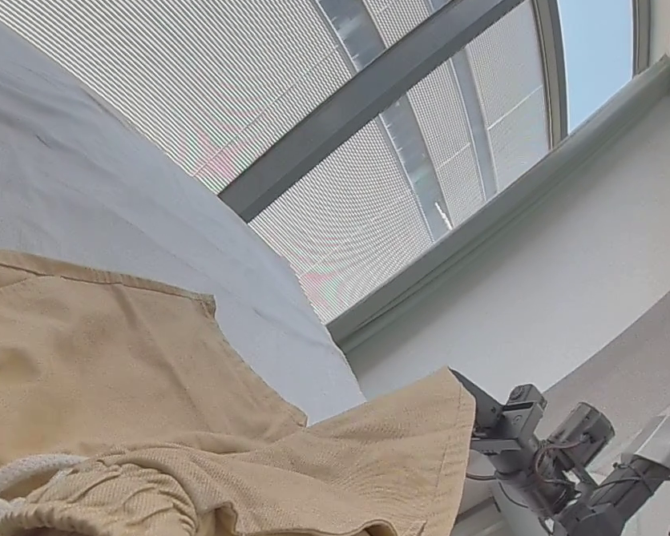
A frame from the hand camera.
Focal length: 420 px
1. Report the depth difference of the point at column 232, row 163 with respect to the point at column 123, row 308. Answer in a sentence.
From the camera, the point at column 232, row 163 is more distant than the point at column 123, row 308 by 1.17 m.
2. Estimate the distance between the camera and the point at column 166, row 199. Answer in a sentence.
The point at column 166, row 199 appears at a camera distance of 0.78 m.
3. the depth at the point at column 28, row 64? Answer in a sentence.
The point at column 28, row 64 lies at roughly 0.60 m from the camera.
